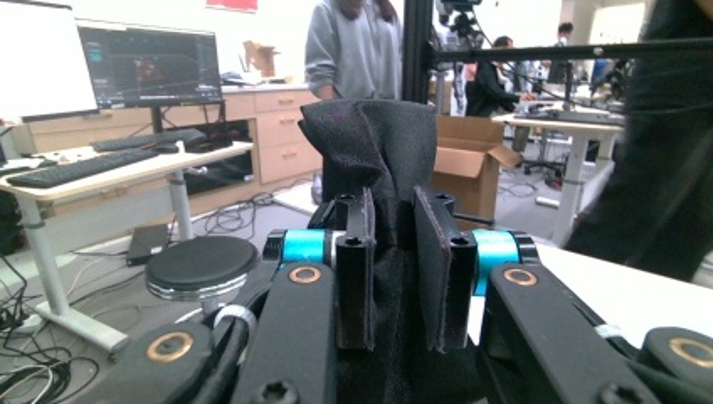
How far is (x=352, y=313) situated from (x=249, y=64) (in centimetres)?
327.0

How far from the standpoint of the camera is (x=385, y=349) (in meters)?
0.095

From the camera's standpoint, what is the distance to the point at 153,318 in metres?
1.465

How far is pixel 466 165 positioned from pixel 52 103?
177.3 cm

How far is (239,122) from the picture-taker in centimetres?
262.4

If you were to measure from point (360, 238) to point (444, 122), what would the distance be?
2.368 m

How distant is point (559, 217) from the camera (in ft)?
6.353

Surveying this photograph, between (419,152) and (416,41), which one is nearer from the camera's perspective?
(419,152)

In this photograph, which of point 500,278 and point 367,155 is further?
point 367,155

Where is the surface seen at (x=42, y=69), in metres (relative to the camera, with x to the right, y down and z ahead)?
(-1.002, -0.422, 1.157)

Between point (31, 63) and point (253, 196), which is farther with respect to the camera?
point (253, 196)

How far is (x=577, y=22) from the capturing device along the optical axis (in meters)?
4.604

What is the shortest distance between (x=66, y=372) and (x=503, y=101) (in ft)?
11.819

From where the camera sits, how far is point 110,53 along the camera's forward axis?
1.367 metres

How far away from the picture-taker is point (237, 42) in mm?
2954

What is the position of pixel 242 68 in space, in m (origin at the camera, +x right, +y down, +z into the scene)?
(-0.943, -1.110, 3.018)

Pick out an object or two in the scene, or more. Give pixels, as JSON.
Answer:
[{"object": "black cloth", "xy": [370, 138]}]

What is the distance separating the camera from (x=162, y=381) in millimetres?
50
